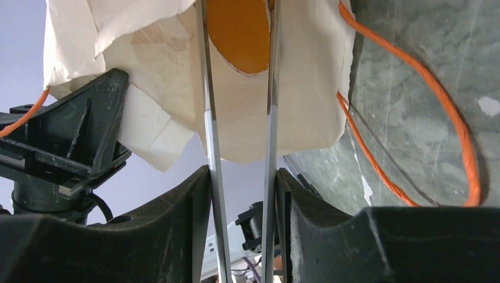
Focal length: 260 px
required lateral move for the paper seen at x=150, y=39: left
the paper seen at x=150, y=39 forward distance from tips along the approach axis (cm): 10.6
